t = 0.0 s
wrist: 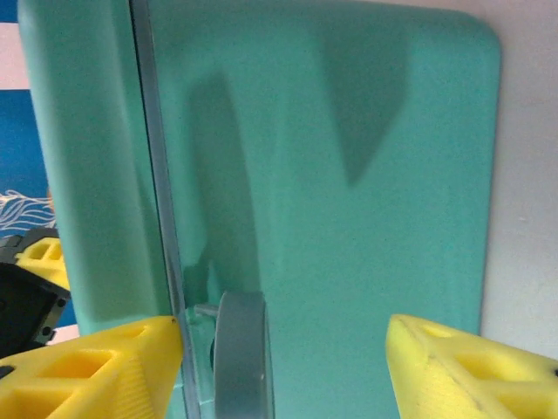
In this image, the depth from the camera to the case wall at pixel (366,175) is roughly 0.12 m.
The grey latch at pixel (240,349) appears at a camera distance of 0.07 m.
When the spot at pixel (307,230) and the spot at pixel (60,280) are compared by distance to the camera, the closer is the spot at pixel (307,230).
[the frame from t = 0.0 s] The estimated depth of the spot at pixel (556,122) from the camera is 0.11 m.
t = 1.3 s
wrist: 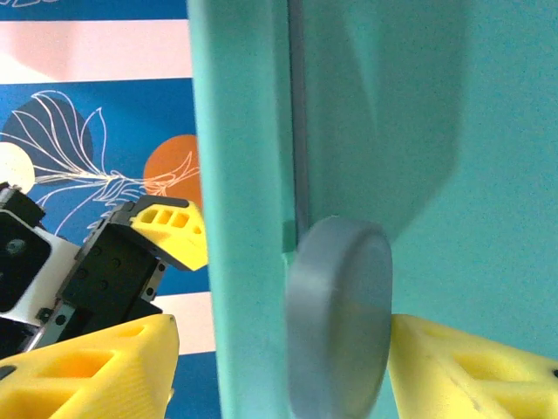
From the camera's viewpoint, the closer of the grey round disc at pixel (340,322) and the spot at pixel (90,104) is the grey round disc at pixel (340,322).
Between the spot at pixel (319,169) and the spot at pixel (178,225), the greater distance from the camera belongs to the spot at pixel (178,225).
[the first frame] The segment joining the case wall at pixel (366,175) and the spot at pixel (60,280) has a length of 0.19 m.
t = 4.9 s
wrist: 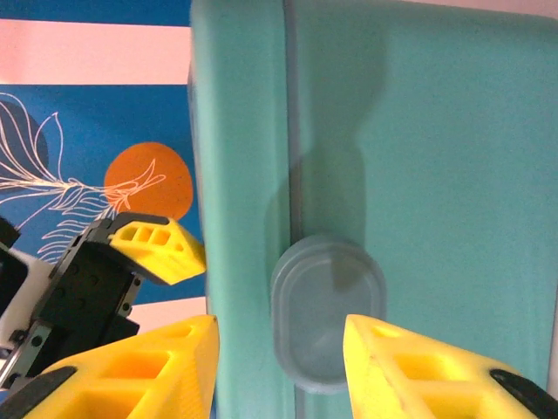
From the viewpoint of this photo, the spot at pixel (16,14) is 0.58 m away.
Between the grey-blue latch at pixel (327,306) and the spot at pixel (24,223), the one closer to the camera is the grey-blue latch at pixel (327,306).
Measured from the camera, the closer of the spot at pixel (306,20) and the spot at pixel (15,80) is the spot at pixel (306,20).
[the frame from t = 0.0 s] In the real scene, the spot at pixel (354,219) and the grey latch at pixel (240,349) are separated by 0.07 m, point to point.
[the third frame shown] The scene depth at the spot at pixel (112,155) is 0.63 m.
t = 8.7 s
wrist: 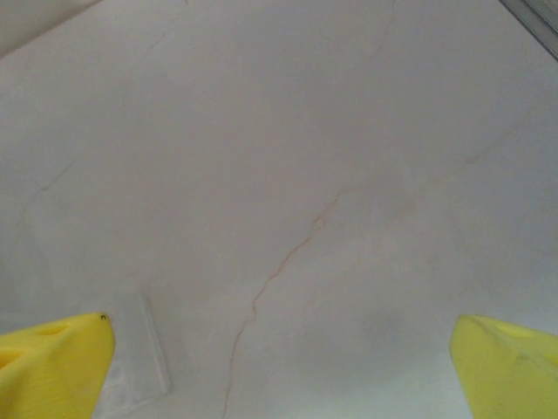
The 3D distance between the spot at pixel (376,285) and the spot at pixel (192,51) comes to 0.29 m.
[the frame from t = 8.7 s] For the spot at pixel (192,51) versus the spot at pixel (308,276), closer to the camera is the spot at pixel (308,276).
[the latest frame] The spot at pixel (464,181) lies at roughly 0.24 m from the camera.
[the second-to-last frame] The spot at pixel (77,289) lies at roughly 0.22 m from the camera.
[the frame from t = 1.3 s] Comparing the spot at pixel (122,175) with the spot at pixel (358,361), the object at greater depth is the spot at pixel (122,175).
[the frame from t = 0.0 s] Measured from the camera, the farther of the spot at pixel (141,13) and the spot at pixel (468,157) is the spot at pixel (468,157).
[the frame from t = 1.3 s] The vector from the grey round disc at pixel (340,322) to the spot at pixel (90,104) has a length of 0.70 m.
